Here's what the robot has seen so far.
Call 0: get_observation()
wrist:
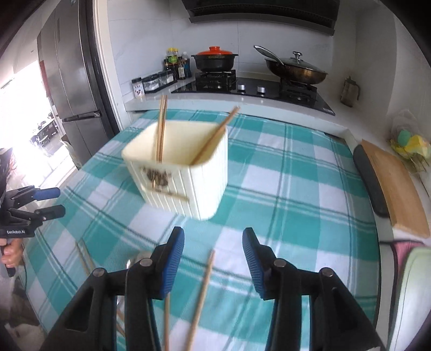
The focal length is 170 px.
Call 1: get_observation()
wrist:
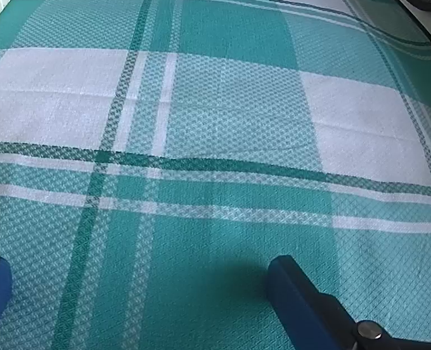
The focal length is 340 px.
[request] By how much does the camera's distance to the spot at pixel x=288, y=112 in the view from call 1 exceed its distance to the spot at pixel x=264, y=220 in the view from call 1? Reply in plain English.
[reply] It's 39 millimeters farther away.
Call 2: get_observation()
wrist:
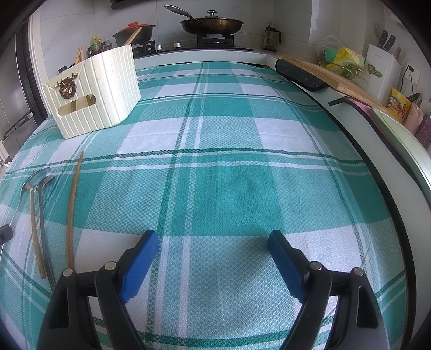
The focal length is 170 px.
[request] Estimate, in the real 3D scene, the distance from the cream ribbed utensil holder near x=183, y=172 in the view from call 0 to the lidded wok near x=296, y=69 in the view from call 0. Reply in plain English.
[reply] Best guess: 671 millimeters.
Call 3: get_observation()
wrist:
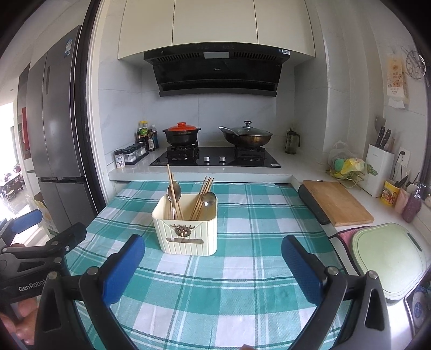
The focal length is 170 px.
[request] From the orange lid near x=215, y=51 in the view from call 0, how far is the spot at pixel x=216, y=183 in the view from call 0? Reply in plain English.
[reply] approx 771 millimeters
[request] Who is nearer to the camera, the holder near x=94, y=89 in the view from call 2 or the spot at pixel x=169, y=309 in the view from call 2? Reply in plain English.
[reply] The spot at pixel x=169, y=309 in the view from call 2 is closer.
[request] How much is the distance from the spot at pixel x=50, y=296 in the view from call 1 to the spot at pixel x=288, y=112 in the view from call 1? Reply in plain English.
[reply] Around 138 millimeters.
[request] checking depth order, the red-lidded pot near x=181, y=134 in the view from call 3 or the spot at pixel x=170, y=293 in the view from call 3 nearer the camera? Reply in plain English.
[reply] It looks like the spot at pixel x=170, y=293 in the view from call 3 is nearer.
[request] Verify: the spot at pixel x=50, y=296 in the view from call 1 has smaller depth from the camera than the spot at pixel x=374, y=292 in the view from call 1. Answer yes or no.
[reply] yes
